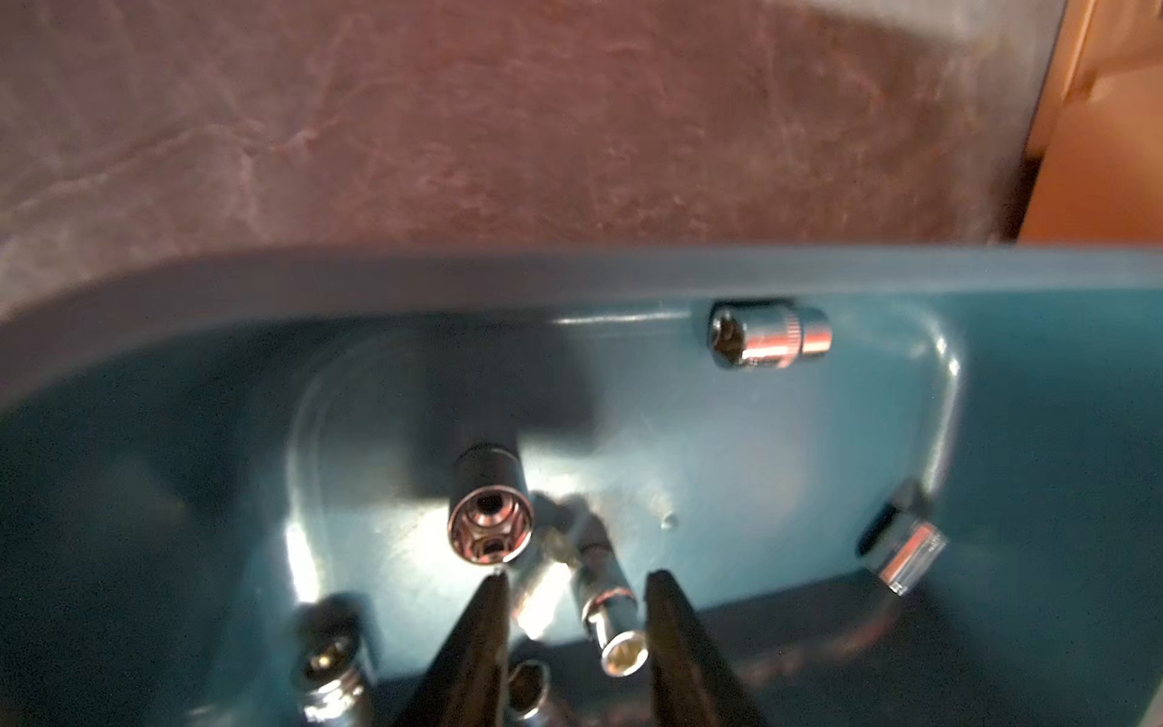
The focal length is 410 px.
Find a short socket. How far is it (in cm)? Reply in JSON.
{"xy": [771, 333], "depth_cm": 10.8}
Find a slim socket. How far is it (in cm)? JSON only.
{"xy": [613, 624], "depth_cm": 10.4}
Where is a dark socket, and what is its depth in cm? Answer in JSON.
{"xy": [490, 509], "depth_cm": 9.4}
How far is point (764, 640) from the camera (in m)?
0.158
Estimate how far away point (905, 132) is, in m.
0.123
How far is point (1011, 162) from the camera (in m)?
0.136
